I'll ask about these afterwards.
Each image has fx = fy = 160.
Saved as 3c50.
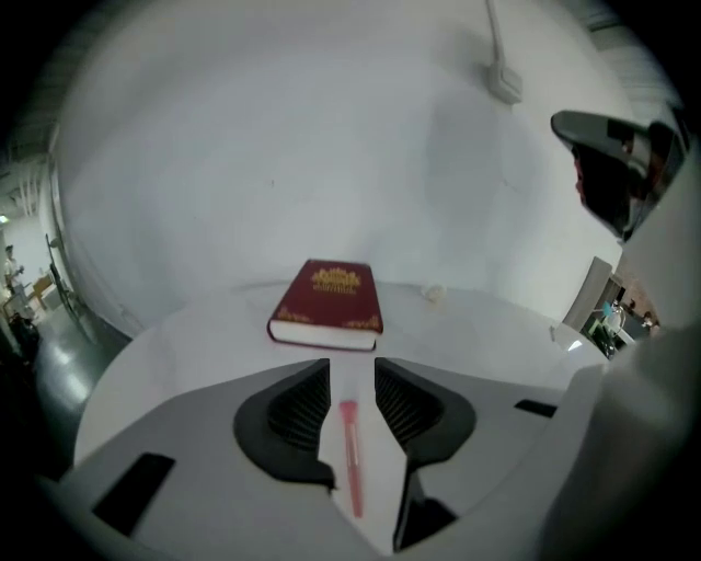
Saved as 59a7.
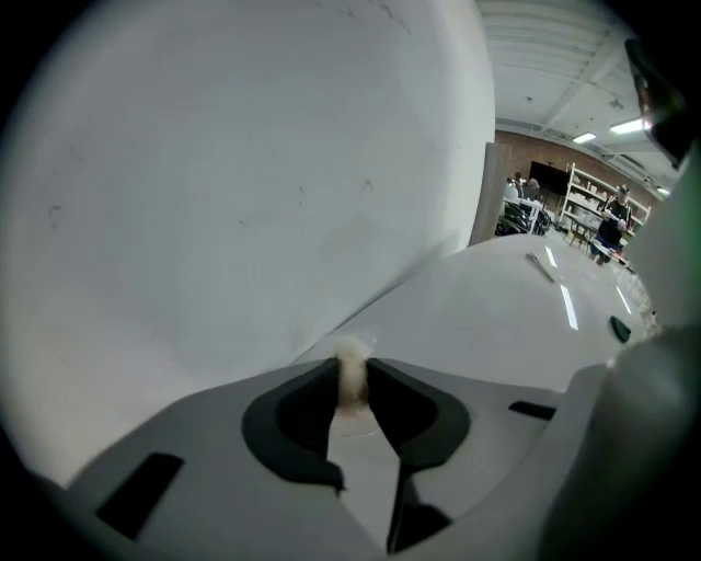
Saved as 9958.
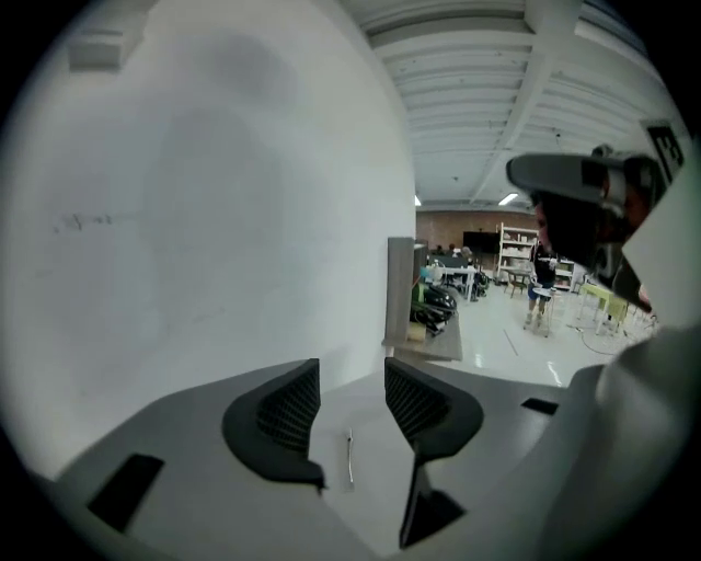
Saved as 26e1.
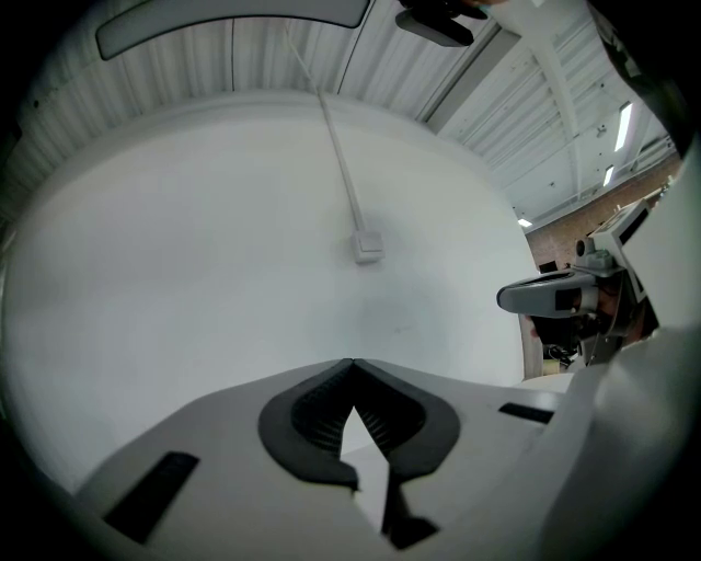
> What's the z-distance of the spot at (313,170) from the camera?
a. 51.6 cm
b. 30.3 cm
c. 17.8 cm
a
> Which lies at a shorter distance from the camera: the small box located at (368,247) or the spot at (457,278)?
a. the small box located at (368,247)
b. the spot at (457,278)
a
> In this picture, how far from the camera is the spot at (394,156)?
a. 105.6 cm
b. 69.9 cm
b
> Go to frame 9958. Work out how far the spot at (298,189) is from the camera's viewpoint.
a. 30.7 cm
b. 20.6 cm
a
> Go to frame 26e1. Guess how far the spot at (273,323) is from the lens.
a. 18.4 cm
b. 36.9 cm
b
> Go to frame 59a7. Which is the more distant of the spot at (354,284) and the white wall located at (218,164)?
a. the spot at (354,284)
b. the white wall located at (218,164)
a
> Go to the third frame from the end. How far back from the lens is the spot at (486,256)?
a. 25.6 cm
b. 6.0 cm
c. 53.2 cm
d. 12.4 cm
a
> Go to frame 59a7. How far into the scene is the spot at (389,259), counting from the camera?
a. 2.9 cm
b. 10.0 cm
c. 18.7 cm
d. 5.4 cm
c
